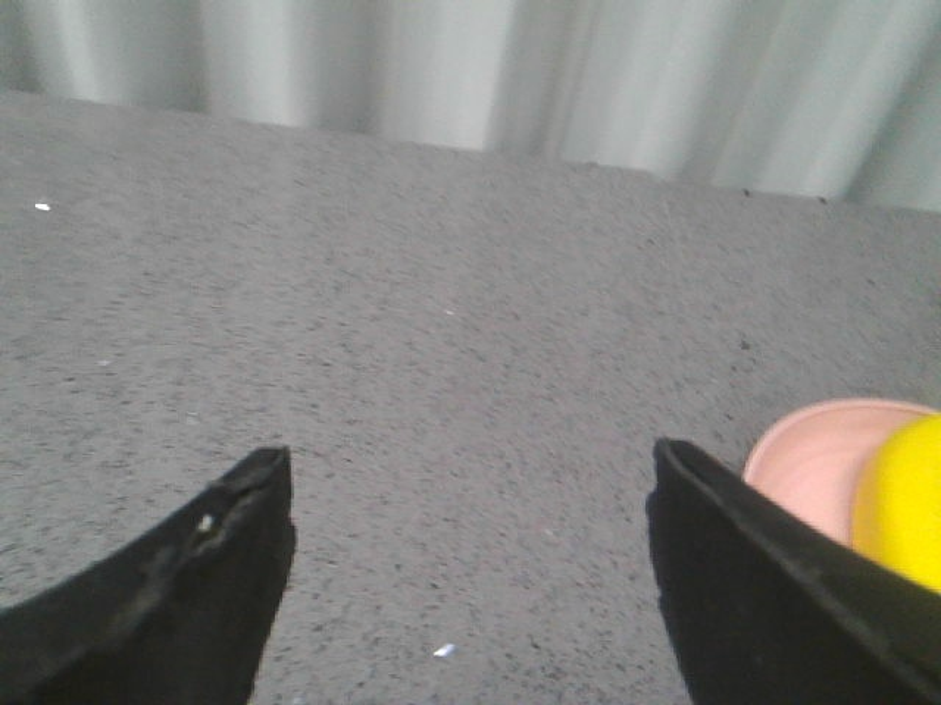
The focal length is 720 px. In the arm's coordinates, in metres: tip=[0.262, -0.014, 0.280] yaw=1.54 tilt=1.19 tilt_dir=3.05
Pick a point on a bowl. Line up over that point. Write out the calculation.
Bowl: at (809, 458)
Where the gripper would land: below the picture
Gap right in the picture: about 0.199 m
Gap up in the picture: about 0.156 m
Picture right, in the arm's axes = (cos(yaw), sin(yaw)) = (cos(1.54), sin(1.54)) = (0.031, 1.000)
Picture up, in the arm's axes = (-sin(yaw), cos(yaw)) = (-1.000, 0.031)
Move = gap right * picture right + gap up * picture up = 0.199 * (0.031, 1.000) + 0.156 * (-1.000, 0.031) = (-0.150, 0.204) m
New position = tip + move = (0.262, -0.014) + (-0.150, 0.204) = (0.112, 0.190) m
Distance to move = sqrt((-0.150)^2 + 0.204^2) = 0.253 m
Lined up before moving (within 0.02 m)? 0.253 >= 0.02, so no
